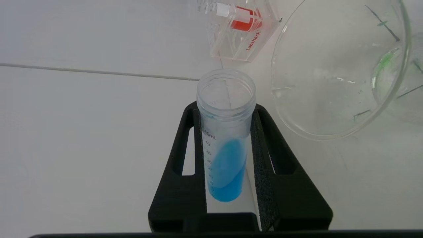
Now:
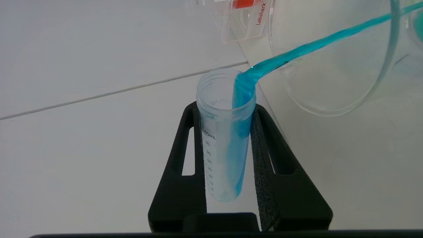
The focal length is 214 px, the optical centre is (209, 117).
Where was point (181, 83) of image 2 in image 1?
[158, 82]
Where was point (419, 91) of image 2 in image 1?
[371, 143]
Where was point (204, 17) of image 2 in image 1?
[195, 28]
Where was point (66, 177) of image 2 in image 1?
out of view
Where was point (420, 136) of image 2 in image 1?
[364, 181]
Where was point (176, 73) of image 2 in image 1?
[155, 71]
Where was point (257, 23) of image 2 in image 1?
[247, 48]
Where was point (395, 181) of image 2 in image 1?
[335, 219]
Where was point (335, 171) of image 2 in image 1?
hidden
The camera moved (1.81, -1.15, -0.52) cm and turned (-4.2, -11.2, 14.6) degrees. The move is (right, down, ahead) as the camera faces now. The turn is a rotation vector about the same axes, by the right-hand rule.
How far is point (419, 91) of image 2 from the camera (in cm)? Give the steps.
Match in image 1: (371, 143)
Lens distortion: small
Corrected for the turn = (371, 143) rotated by (4.2, 11.2, -14.6) degrees = (449, 75)
Disparity in x = 449 - 419 = 30 px
Pixels from centre = 449 - 209 = 240 px
Depth = (focal length * move right - pixels from centre * move ahead) / disparity = (214 * 1.81 - 240 * (-0.52)) / 30 = (387.34 - (-124.8)) / 30 = 512.14 / 30 = 17.1 cm
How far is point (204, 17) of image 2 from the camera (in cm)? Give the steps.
Match in image 1: (195, 28)
Lens distortion: small
Corrected for the turn = (195, 28) rotated by (4.2, 11.2, -14.6) degrees = (212, 11)
Disparity in x = 212 - 204 = 8 px, too small to triangulate
Depth by eye ≈ 46.6 cm
